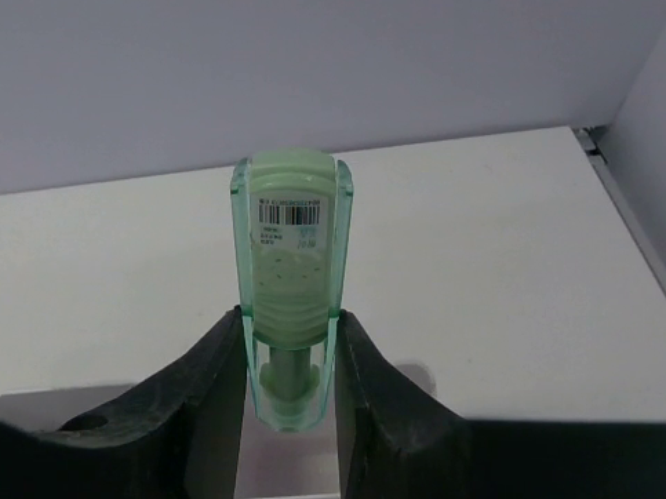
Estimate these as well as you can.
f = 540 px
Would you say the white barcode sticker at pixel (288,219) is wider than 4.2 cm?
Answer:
Nope
